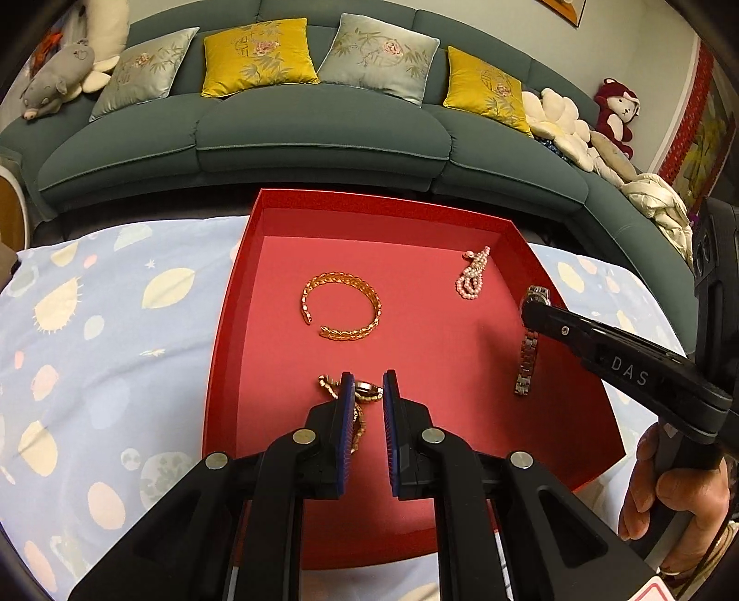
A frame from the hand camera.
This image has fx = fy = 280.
the red tray at pixel 531,432 vs the surface at 523,211, which is further away -> The surface at 523,211.
Could you estimate how far the surface at 315,362 is from the camera? No need to be exact. -> 0.18 metres.
Tell me how far it is between the red tray at pixel 531,432 and the surface at 201,374. No need to be exact. -> 0.23 metres.
